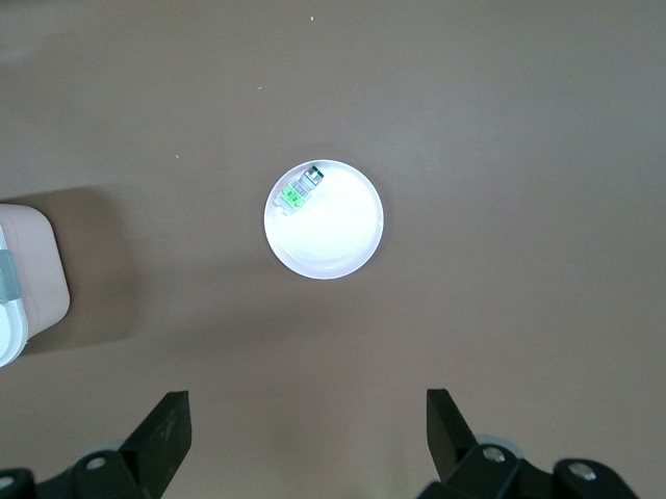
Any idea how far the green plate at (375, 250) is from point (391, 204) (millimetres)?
not in the image
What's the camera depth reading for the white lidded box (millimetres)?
543 millimeters
